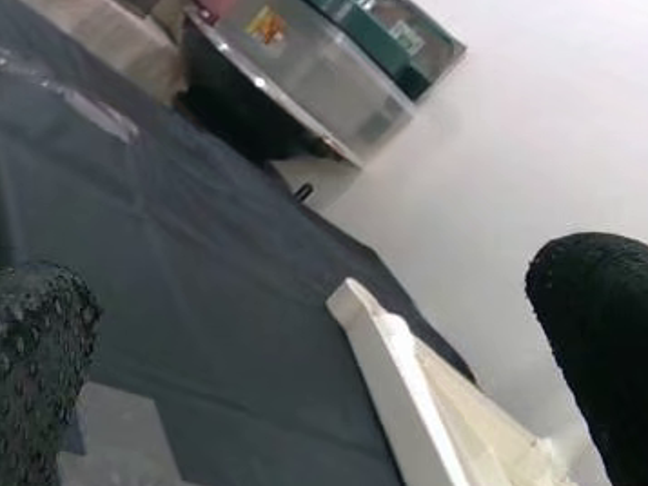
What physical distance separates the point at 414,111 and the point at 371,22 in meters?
0.222

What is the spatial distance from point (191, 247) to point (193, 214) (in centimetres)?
6.8

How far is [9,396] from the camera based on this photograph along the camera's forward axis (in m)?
0.070

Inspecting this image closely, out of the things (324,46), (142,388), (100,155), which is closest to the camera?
(142,388)

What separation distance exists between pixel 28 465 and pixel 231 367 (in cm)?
41.7

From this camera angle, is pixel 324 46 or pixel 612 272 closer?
pixel 612 272

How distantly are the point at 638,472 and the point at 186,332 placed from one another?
16.16 inches

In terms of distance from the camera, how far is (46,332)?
0.272 ft

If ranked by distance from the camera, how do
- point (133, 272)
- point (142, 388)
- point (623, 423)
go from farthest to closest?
point (133, 272) → point (142, 388) → point (623, 423)

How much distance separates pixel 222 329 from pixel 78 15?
0.950 meters

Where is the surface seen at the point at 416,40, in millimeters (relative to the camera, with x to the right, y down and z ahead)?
(174, -389, 1416)

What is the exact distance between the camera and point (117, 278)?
0.454 meters

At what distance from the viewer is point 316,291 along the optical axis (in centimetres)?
80.7

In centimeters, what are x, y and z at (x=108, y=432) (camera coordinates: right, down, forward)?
(-10.0, 8.7, 33.1)

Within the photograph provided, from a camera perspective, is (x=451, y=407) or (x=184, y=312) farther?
(x=451, y=407)

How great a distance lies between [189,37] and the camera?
3.969 ft

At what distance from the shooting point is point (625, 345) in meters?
0.085

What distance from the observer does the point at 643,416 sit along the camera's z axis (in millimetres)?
82

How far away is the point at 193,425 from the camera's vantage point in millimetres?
392

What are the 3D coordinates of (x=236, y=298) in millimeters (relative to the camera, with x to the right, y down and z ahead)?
(-72, 45, 589)

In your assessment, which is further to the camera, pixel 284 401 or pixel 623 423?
pixel 284 401

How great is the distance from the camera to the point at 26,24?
2.318 feet

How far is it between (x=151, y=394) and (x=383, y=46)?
98.4 cm
